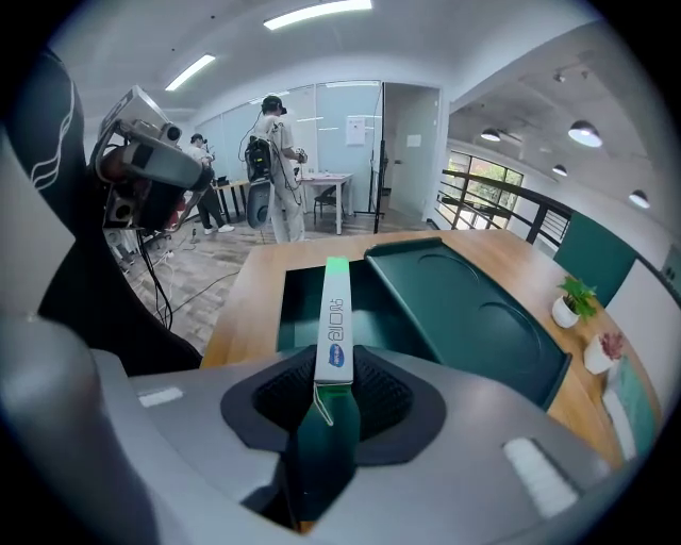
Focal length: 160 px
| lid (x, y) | x=468, y=318 |
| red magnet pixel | Red magnet not visible |
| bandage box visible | Yes |
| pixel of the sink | Not in the image |
